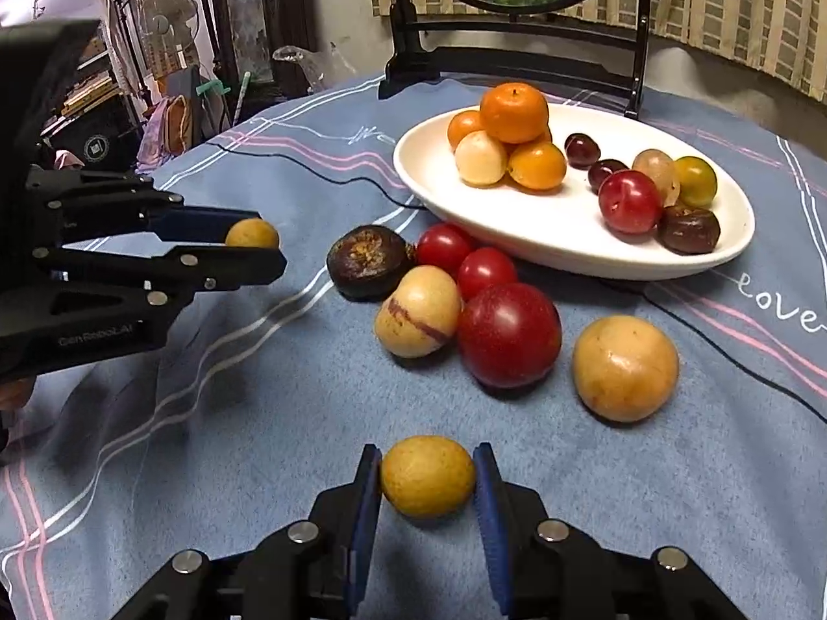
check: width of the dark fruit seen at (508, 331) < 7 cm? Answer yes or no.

Yes.

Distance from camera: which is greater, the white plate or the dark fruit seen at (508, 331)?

The white plate.

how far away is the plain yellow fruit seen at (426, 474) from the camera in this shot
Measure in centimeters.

Roughly 10.5 cm.

